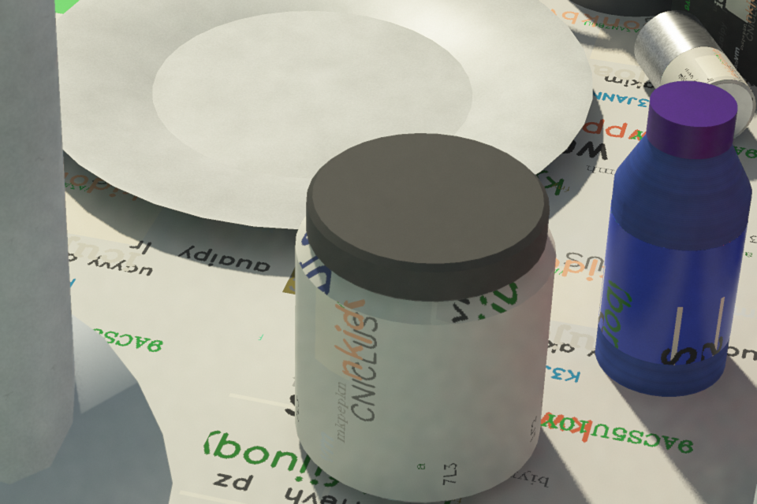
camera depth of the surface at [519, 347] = 0.681 m.
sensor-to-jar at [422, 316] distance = 0.660 m.
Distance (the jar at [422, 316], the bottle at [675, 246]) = 0.110 m.
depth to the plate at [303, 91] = 0.919 m.
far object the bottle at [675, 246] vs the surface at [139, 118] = The surface at [139, 118].
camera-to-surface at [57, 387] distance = 0.501 m.
